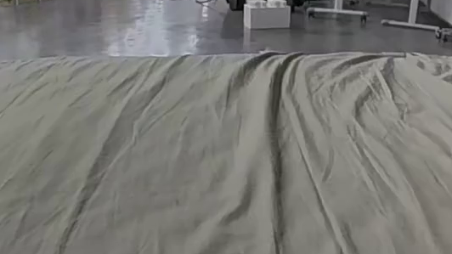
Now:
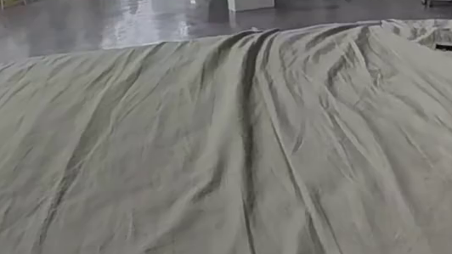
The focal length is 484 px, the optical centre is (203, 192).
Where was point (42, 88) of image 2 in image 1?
[62, 90]
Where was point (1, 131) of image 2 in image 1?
[18, 130]
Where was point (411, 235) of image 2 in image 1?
out of view
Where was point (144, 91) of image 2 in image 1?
[168, 103]
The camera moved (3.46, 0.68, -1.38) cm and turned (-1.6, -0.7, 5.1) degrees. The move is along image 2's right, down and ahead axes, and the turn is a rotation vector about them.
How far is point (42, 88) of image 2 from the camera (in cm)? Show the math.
In image 1: (62, 90)
Lens distortion: too large to triangulate
Estimated depth ≈ 82.6 cm
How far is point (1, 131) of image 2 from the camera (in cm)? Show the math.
In image 1: (18, 130)
Lens distortion: too large to triangulate
Estimated depth ≈ 68.1 cm
